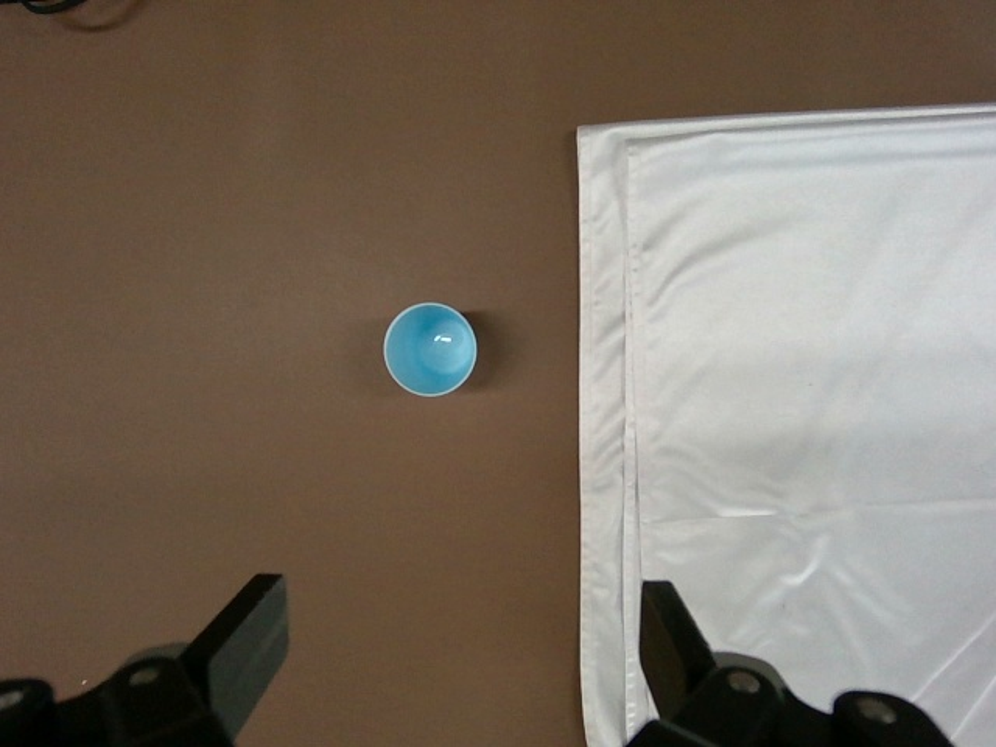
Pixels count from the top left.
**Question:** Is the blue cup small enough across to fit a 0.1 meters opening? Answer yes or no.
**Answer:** yes

